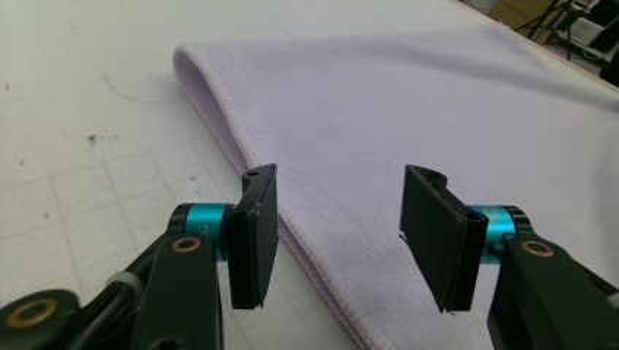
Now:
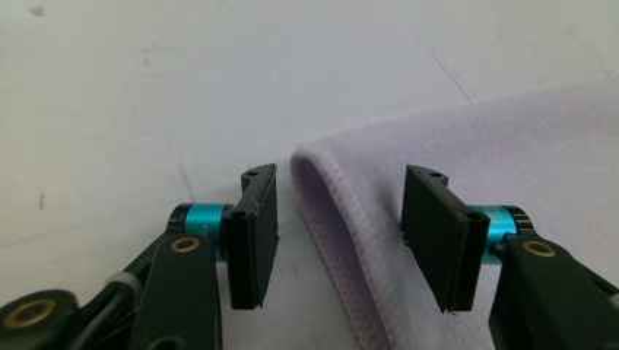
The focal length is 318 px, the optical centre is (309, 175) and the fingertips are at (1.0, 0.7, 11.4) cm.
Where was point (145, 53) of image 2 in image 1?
[72, 22]
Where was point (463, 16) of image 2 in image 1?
[305, 8]
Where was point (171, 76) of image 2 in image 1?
[92, 34]
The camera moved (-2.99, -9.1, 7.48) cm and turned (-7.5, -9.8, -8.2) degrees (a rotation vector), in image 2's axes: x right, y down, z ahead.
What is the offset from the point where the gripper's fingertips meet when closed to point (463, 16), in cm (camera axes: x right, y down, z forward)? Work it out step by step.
Match in image 1: (305, 8)
Lens distortion: small
With the camera's turn undone = (305, 8) rotated by (7.5, 9.8, 8.2) degrees = (391, -48)
Parallax in x = 391 - 463 = -72 px
Pixels from centre = 391 - 309 = 82 px
Depth = (focal length × move right - pixels from centre × move ahead) / parallax = (318 × (-2.99) - 82 × 7.48) / (-72) = (-950.82 - 613.36) / (-72) = -1564.18 / (-72) = 21.7 cm
Right of the camera = (x - centre x) × depth / focal length = (463 - 309) × 21.7 / 318 = 10.5 cm
Down from the camera = (y - centre y) × depth / focal length = (16 - 175) × 21.7 / 318 = -10.8 cm
Offset = (right, down, depth) - fingertips = (10.5, -10.8, 21.7) - (1.0, 0.7, 11.4) = (9.5, -11.5, 10.3) cm
Between the fingers? no
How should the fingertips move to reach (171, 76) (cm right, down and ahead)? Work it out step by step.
Match in image 1: (92, 34)
Lens distortion: small
With the camera's turn undone = (92, 34) rotated by (7.5, 9.8, 8.2) degrees = (176, -29)
Parallax in y = -29 - 76 = -105 px
Pixels from centre = -29 - 175 = -204 px
Depth = (focal length × move down - pixels from centre × move ahead) / parallax = (318 × (-9.1) - (-204) × 7.48) / (-105) = (-2893.8 - (-1525.92)) / (-105) = -1367.88 / (-105) = 13.0 cm
Right of the camera = (x - centre x) × depth / focal length = (171 - 309) × 13.0 / 318 = -5.6 cm
Down from the camera = (y - centre y) × depth / focal length = (76 - 175) × 13.0 / 318 = -4.0 cm
Offset = (right, down, depth) - fingertips = (-5.6, -4.0, 13.0) - (1.0, 0.7, 11.4) = (-6.6, -4.7, 1.6) cm
Between the fingers? no
